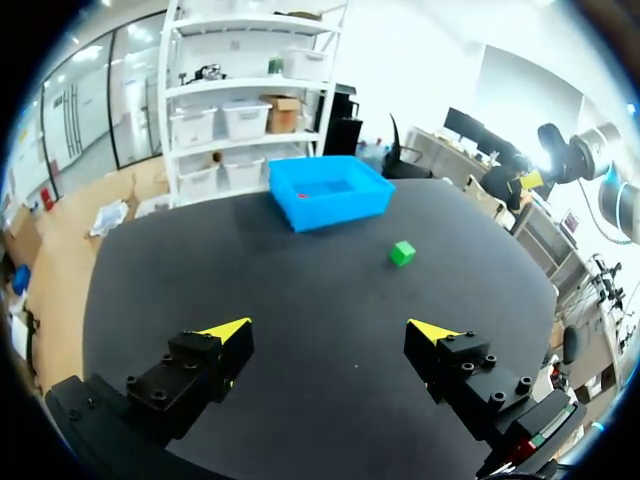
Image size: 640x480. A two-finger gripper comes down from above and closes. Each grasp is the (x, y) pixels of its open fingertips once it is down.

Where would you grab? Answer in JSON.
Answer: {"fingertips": [[388, 245], [413, 268]]}

